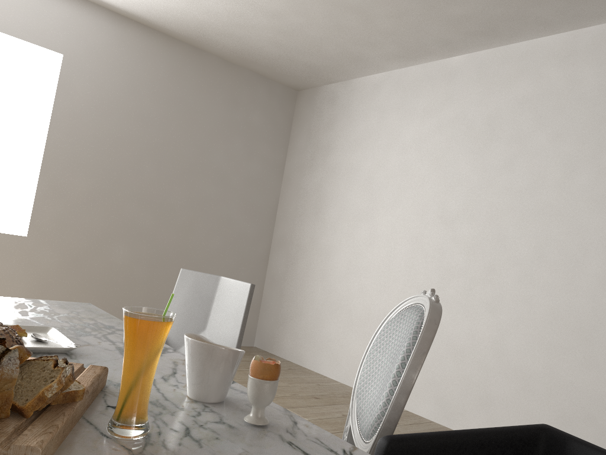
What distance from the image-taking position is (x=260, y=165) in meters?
4.66

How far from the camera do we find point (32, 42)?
346 centimetres

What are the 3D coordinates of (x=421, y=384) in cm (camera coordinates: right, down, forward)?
(75, 100, 334)

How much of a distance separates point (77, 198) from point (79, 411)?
10.8 ft

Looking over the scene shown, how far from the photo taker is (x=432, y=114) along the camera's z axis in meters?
3.63

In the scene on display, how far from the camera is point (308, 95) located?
4.74 m

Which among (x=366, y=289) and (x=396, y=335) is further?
(x=366, y=289)

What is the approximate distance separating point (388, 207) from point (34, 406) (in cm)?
333

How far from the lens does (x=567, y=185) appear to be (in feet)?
9.33

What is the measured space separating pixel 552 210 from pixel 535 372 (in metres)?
0.88

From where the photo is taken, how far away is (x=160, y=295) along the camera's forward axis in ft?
13.6

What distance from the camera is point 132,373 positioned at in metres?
0.68

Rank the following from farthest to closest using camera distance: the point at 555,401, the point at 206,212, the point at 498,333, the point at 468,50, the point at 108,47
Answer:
the point at 206,212, the point at 108,47, the point at 468,50, the point at 498,333, the point at 555,401

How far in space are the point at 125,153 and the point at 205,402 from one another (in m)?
3.33

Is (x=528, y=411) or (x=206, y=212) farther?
(x=206, y=212)

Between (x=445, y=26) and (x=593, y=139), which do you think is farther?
(x=445, y=26)

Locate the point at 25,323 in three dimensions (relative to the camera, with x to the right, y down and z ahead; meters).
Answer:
(-0.68, 0.23, 1.29)

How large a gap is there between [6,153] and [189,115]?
1344 millimetres

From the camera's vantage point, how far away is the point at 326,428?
2745 mm

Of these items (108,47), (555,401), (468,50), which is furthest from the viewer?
(108,47)

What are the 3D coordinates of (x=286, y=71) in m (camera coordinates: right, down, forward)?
(-0.14, -1.31, 4.41)

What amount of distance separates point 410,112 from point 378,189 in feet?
1.96

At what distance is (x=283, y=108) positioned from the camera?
15.7 ft
